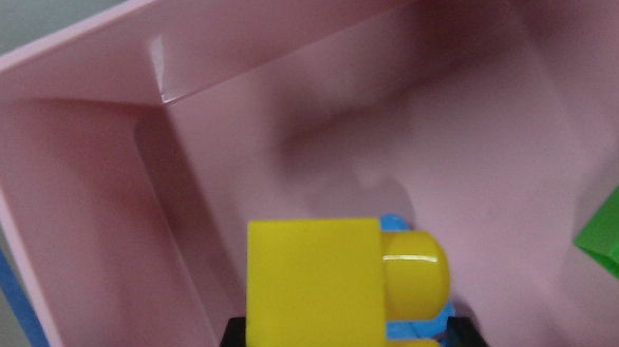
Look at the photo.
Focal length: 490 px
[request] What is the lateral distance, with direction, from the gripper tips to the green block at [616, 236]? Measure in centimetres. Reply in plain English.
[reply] With respect to the gripper tips, the lateral displacement of the green block at [616, 236] is 11.9 centimetres right.
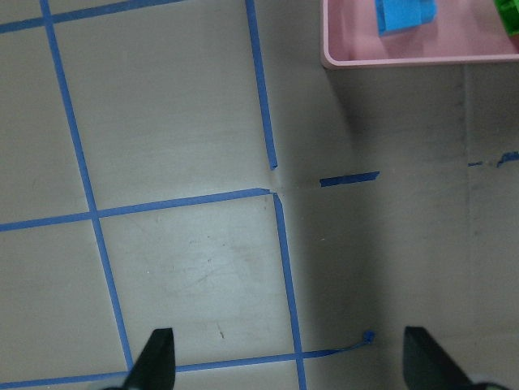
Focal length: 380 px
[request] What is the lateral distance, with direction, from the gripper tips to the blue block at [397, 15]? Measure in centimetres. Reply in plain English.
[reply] With respect to the gripper tips, the lateral displacement of the blue block at [397, 15] is 13.3 centimetres right.
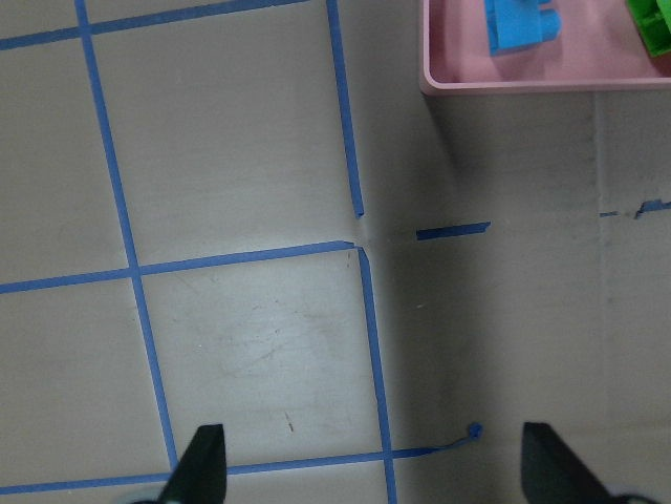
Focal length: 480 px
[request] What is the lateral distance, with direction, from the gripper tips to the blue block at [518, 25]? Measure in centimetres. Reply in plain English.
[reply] With respect to the gripper tips, the lateral displacement of the blue block at [518, 25] is 14.5 centimetres right.
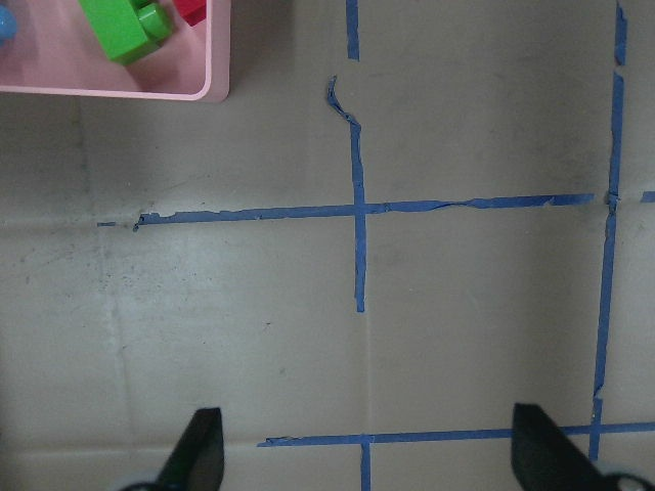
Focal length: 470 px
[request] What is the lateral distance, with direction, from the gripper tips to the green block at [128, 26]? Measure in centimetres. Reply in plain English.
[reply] With respect to the gripper tips, the lateral displacement of the green block at [128, 26] is 17.7 centimetres left.
